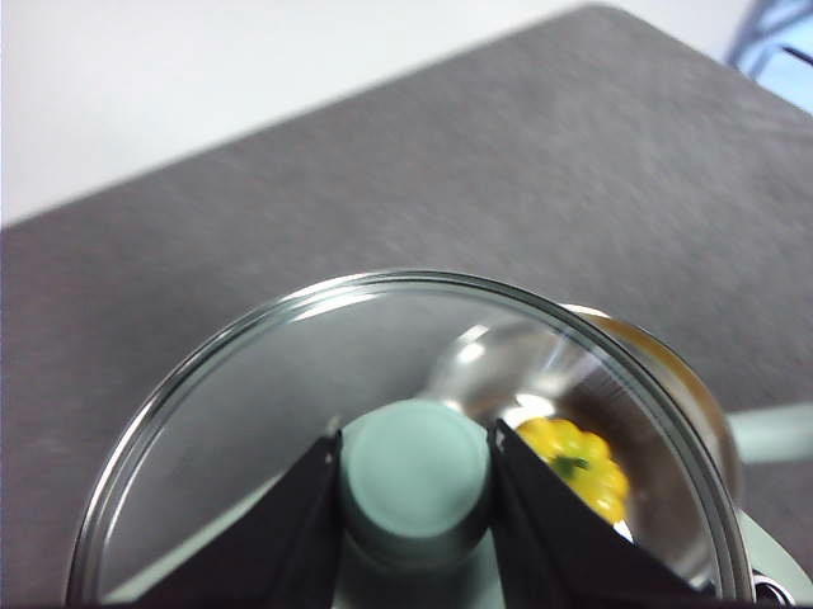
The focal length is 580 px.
Question: open gripper how much for the mint-green knob? Give it in mm.
Answer: Approximately 28mm.

